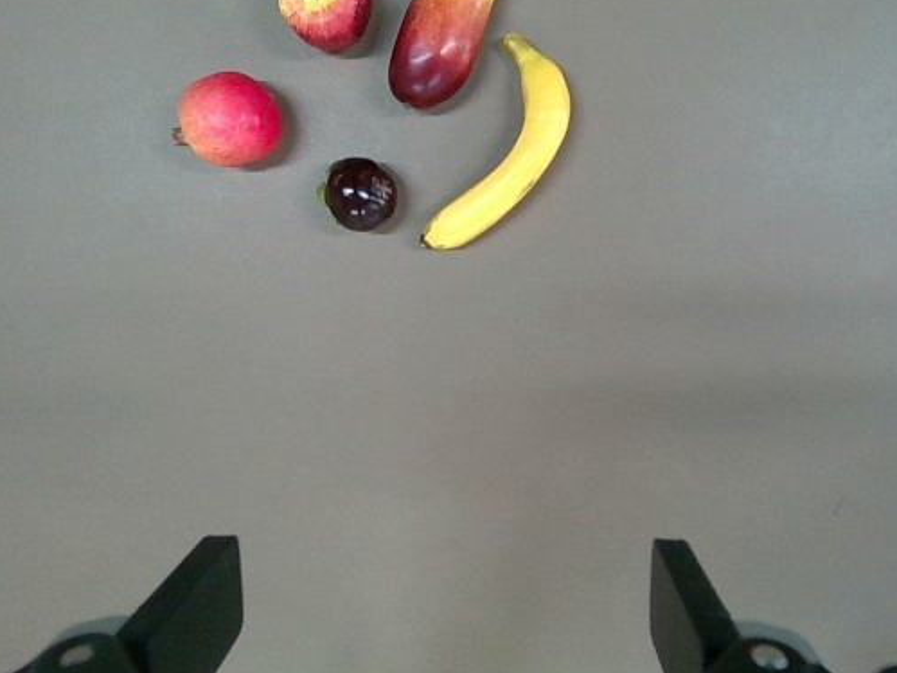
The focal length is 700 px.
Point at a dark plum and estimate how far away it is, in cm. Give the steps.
Location: (362, 191)
Edges: (335, 162), (384, 222)
Span in the image = √((384 − 335)² + (222 − 162)²) = 77 px
True span ≈ 6.2 cm
Depth = focal length × true span ÷ span in the image = 700 × 6.2 ÷ 77 = 56.4 cm
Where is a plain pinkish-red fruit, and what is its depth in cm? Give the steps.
Location: (229, 114)
Edges: (216, 162), (245, 73)
Span in the image = √((245 − 216)² + (162 − 73)²) = 94 px
True span ≈ 7.4 cm
Depth = focal length × true span ÷ span in the image = 700 × 7.4 ÷ 94 = 55.1 cm
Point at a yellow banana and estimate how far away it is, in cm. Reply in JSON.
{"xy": [473, 213], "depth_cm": 57.8}
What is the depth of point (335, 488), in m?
0.655
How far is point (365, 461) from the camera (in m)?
0.650
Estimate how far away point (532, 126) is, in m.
0.568
